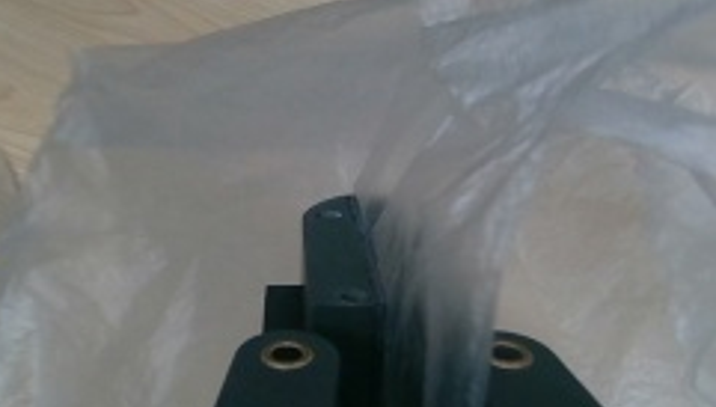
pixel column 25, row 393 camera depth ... 20 cm
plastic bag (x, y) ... column 625, row 179
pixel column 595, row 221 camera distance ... 21 cm
